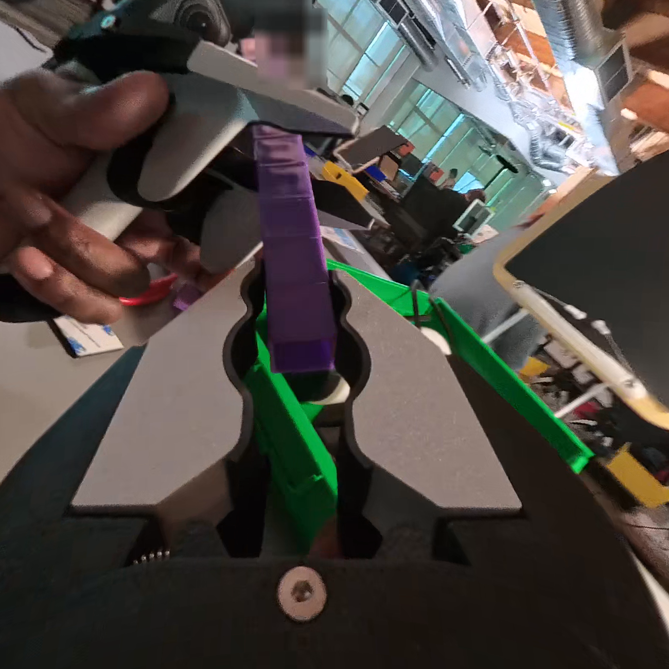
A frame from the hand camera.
In camera coordinates, point (572,463) has a depth of 0.357 metres.
From where the picture was taken, point (394,445) is about 0.077 metres away.
Looking at point (70,260) and point (624,123), the one further back is point (624,123).
The distance between the camera and point (63,439) comes out to 0.071 metres.
The z-distance from the camera to point (408,212) is 4.221 metres.
The distance from point (408,212) to point (390,645) is 4.429 metres.
